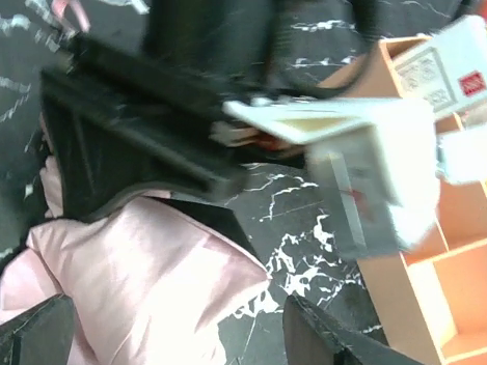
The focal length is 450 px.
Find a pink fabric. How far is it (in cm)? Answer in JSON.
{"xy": [155, 277], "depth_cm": 20.7}
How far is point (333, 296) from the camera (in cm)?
36.1
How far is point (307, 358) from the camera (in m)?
0.117
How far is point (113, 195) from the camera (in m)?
0.198
